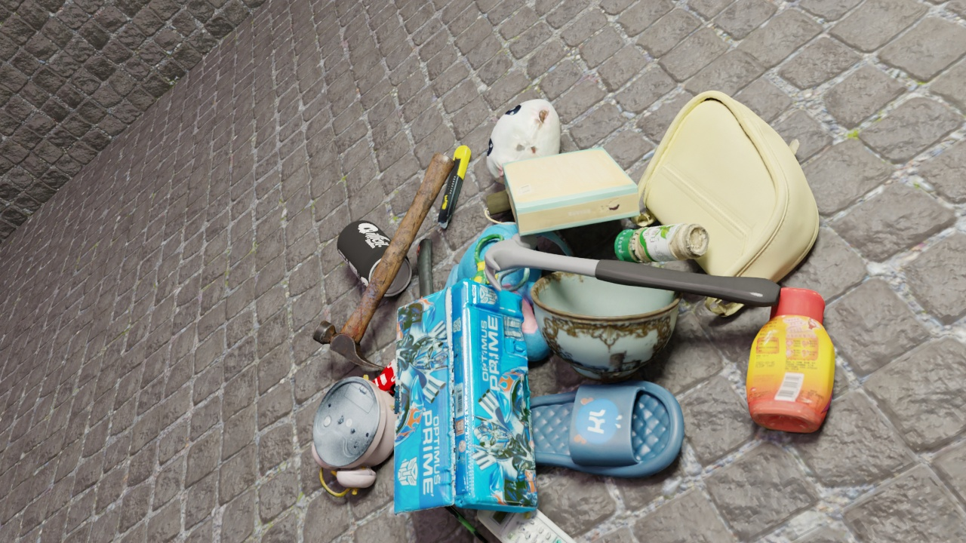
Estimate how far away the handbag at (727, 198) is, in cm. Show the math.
Opposite edges: (658, 145), (811, 249)
Actual size ~ 20.7 cm
Size in pixels = sqrt((811 - 658)**2 + (249 - 145)**2) = 185 px
Focal length ~ 690 px
Depth = focal length * actual size / size in pixels = 690 * 20.7 / 185 = 77.2 cm
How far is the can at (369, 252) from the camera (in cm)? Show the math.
Opposite edges: (346, 226), (402, 291)
Actual size ~ 13.9 cm
Size in pixels = sqrt((402 - 346)**2 + (291 - 226)**2) = 86 px
Depth = focal length * actual size / size in pixels = 690 * 13.9 / 86 = 111.5 cm
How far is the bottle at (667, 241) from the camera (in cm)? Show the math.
Opposite edges: (614, 247), (709, 239)
Actual size ~ 10.4 cm
Size in pixels = sqrt((709 - 614)**2 + (247 - 239)**2) = 95 px
Depth = focal length * actual size / size in pixels = 690 * 10.4 / 95 = 75.5 cm
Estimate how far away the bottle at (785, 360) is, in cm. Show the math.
Opposite edges: (800, 288), (783, 430)
Actual size ~ 13.4 cm
Size in pixels = sqrt((800 - 783)**2 + (430 - 288)**2) = 143 px
Depth = focal length * actual size / size in pixels = 690 * 13.4 / 143 = 64.7 cm
